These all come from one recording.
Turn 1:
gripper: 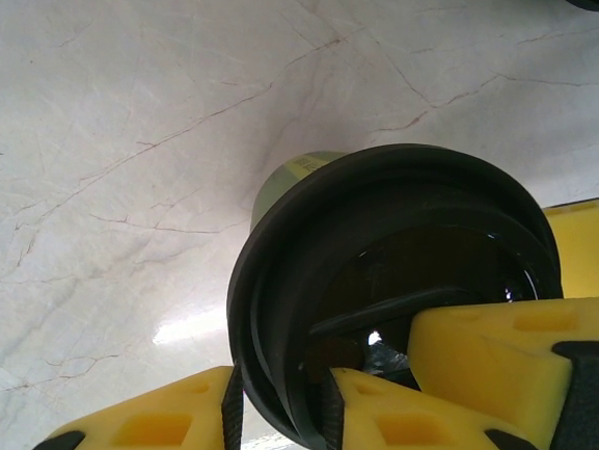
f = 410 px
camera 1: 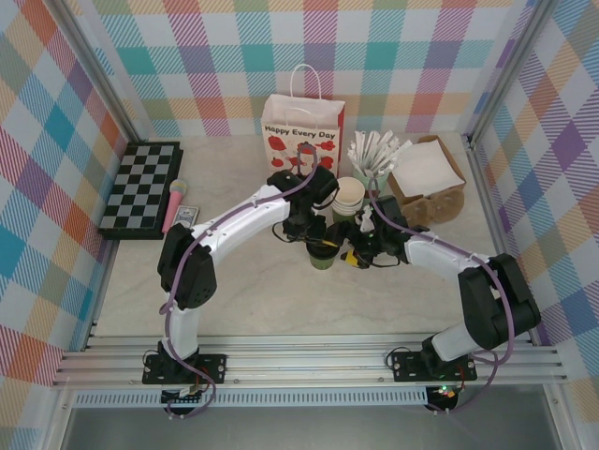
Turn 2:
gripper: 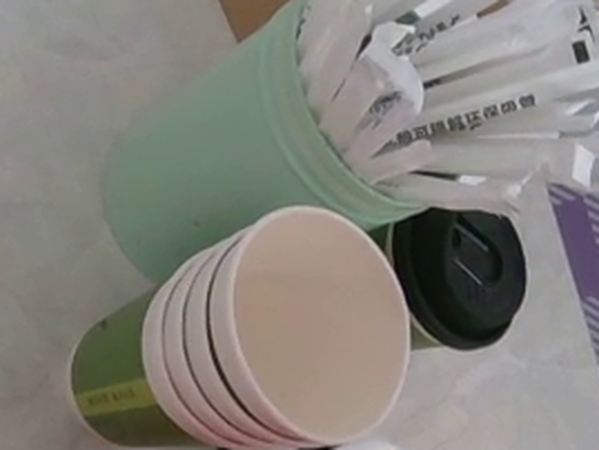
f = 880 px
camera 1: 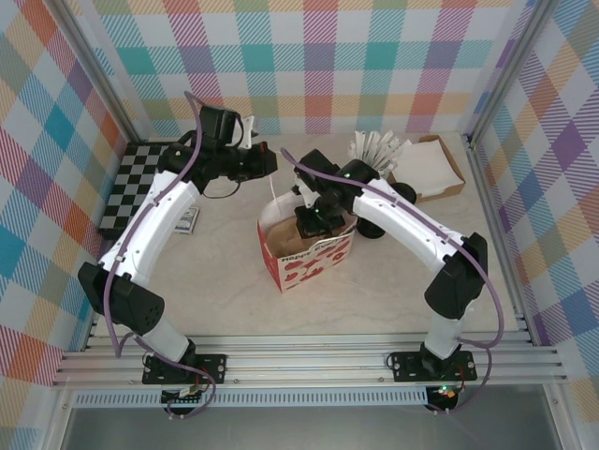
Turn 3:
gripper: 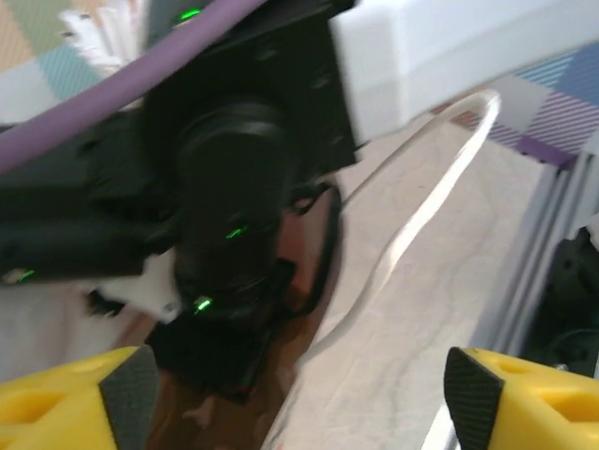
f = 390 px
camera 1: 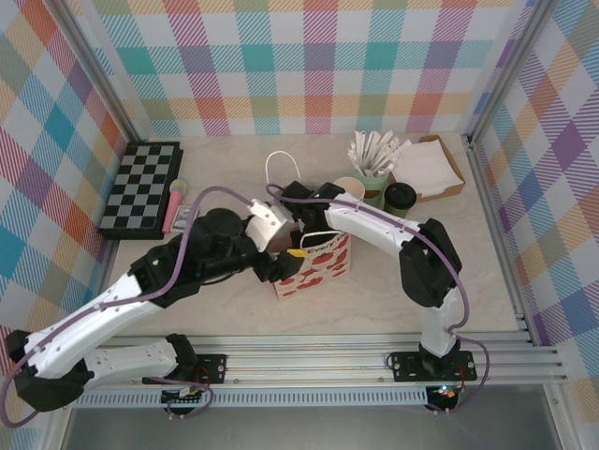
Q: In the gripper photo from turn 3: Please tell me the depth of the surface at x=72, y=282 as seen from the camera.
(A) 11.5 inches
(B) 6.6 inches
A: B
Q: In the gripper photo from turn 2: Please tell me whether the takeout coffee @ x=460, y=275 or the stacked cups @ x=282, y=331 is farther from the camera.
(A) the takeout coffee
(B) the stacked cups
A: A
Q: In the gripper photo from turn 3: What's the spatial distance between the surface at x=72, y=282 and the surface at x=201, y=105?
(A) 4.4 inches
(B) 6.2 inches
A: A
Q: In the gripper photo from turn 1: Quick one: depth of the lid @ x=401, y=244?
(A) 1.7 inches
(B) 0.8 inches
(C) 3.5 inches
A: C
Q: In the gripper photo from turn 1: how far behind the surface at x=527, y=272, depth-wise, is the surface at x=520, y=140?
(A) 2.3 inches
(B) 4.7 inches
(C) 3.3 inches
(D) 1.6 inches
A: B
